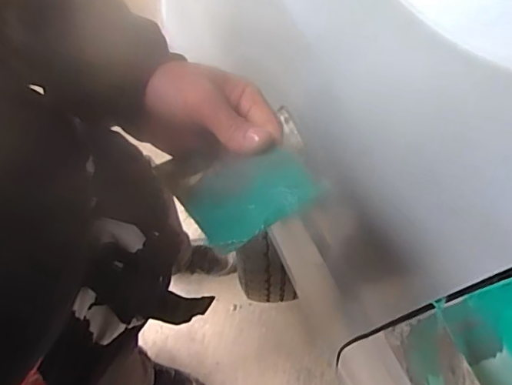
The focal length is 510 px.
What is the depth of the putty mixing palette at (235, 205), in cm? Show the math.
Opposite edges: (191, 216), (298, 152)
Actual span ≈ 7.7 cm
Span in pixels = √((298 - 191)² + (216 - 152)²) = 125 px
Depth = focal length × actual span / span in pixels = 510 × 7.7 / 125 = 31.4 cm
